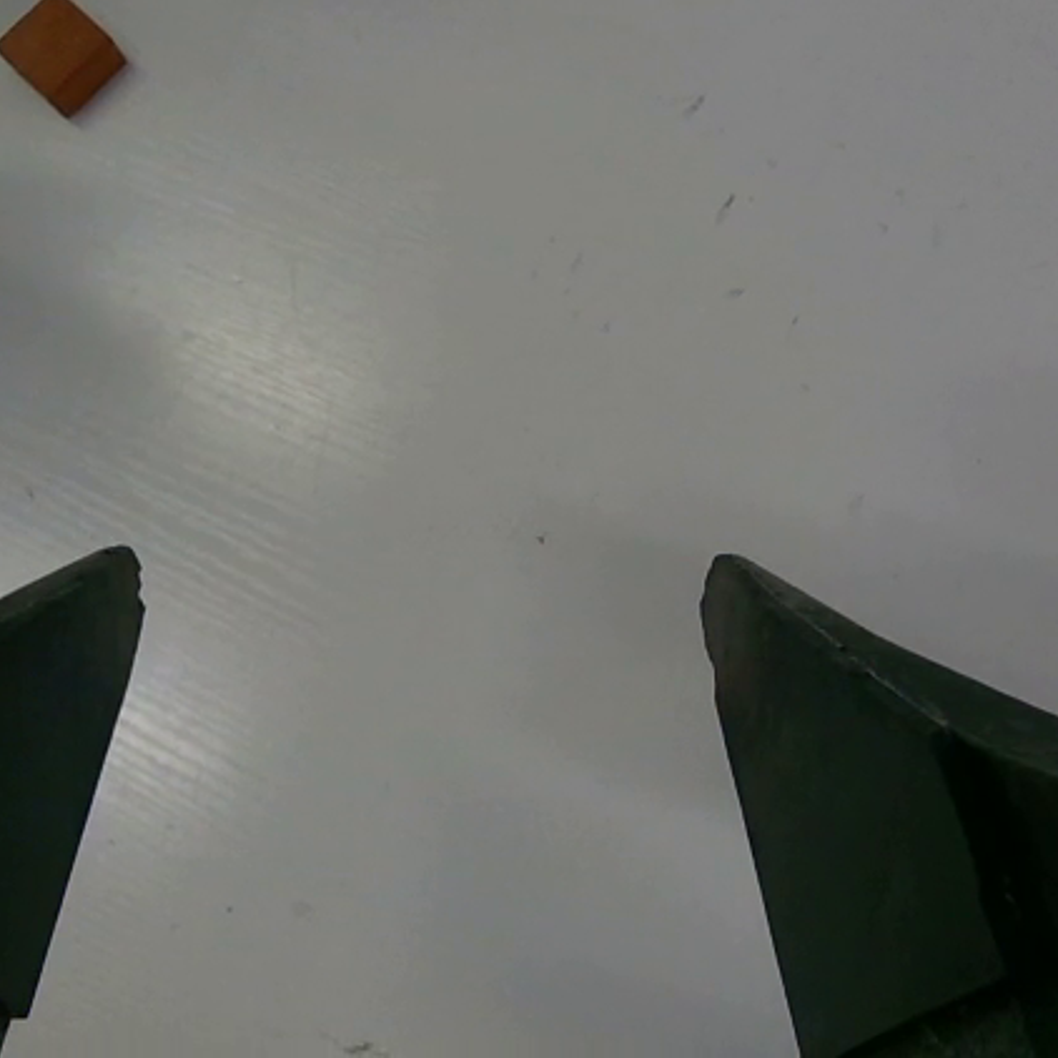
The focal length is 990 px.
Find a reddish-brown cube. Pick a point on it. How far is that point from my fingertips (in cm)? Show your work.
Where the fingertips would meet: at (418, 573), depth: about 14.9 cm
Reddish-brown cube: at (58, 43), depth: about 32.6 cm
Forward = object depth - fingertip depth = 32.6 - 14.9 = 17.7 cm
Right of the fingertips: about -12.6 cm
Down from the fingertips: about -15.4 cm
Straight-line distance = sqrt(forward^2 + right^2 + down^2) = sqrt(17.7^2 + (-12.6)^2 + (-15.4)^2) = 26.6 cm
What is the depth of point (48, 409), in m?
0.32
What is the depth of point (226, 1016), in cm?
28.6
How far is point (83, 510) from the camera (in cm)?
31.3
